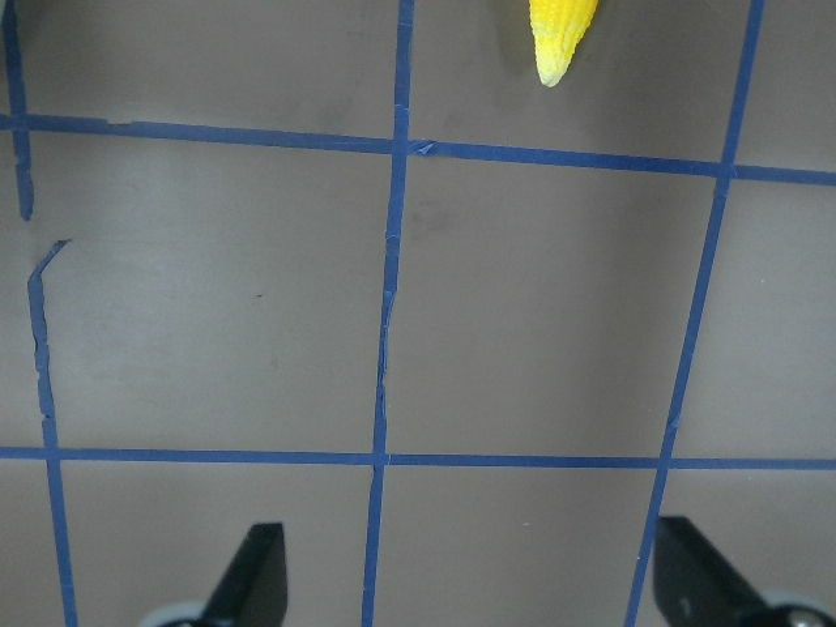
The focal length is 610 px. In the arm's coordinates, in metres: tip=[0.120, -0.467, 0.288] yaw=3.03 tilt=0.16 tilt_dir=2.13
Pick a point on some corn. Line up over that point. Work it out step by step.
Corn: at (562, 22)
Spot straight below the gripper: (399, 305)
Gap right in the picture ~ 0.101 m
Gap up in the picture ~ 0.180 m
Picture right, in the arm's axes = (cos(yaw), sin(yaw)) = (cos(3.03), sin(3.03)) = (-0.994, 0.111)
Picture up, in the arm's axes = (-sin(yaw), cos(yaw)) = (-0.111, -0.994)
Move = gap right * picture right + gap up * picture up = 0.101 * (-0.994, 0.111) + 0.180 * (-0.111, -0.994) = (-0.120, -0.168) m
New position = tip + move = (0.120, -0.467) + (-0.120, -0.168) = (0.000, -0.635) m
Length of the move = sqrt((-0.120)**2 + (-0.168)**2) = 0.206 m
Lined up already (within 0.02 m)? 0.206 >= 0.02, so no
